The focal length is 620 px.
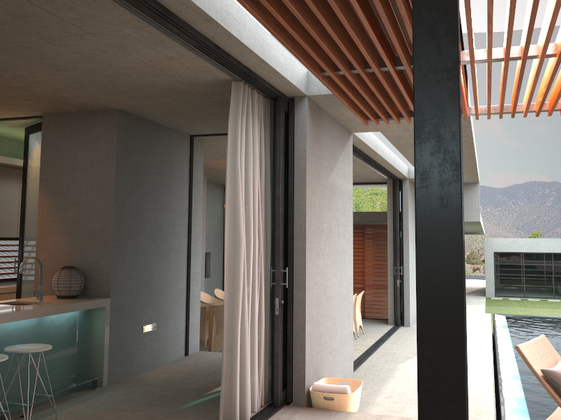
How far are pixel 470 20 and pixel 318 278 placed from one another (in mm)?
3524

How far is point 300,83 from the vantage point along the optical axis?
580cm

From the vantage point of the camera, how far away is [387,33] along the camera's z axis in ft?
13.8

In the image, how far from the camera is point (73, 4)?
3.69m

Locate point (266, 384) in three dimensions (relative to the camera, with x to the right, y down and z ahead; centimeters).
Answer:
(-13, 164, 592)

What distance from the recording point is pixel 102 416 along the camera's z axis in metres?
5.40

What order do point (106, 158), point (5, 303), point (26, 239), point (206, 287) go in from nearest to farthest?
1. point (5, 303)
2. point (106, 158)
3. point (26, 239)
4. point (206, 287)

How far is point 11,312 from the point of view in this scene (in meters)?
5.24

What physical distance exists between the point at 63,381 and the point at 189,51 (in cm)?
357

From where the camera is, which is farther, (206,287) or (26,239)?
(206,287)

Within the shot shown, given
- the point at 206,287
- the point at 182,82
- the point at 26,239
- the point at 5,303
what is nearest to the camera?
the point at 182,82

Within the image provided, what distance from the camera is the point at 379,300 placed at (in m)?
18.3

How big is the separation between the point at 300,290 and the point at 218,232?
32.6 ft

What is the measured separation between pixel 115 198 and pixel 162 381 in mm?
2039

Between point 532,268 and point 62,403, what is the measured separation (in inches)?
1061

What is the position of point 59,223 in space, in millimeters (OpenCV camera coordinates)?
(-2459, 145, 6851)

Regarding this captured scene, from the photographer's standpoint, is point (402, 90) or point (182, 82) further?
point (182, 82)

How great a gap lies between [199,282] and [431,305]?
718 centimetres

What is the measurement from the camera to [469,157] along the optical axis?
10.4 meters

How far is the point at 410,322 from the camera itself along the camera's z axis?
13.8 m

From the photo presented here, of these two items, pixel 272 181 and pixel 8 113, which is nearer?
pixel 272 181

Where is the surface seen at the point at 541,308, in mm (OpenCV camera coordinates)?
(10085, 3803, 24124)

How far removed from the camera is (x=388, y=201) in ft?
45.7
